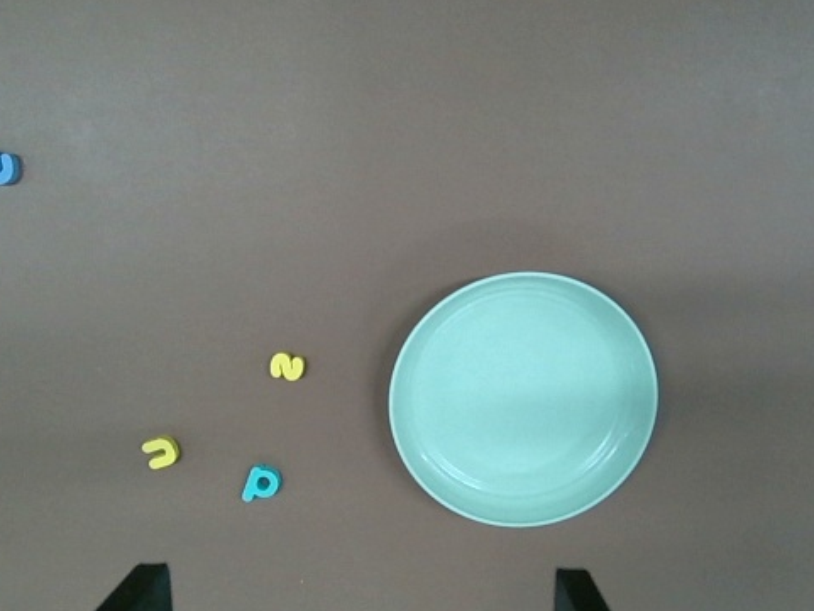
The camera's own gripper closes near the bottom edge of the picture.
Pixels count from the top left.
### L/R offset to the blue plate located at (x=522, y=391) from the tips? [centimetres]
Approximately 9.8 centimetres to the right.

### How far away along the pointing direction is the blue plate from the gripper fingertips? [centimetres]
That'd be 34.0 centimetres.

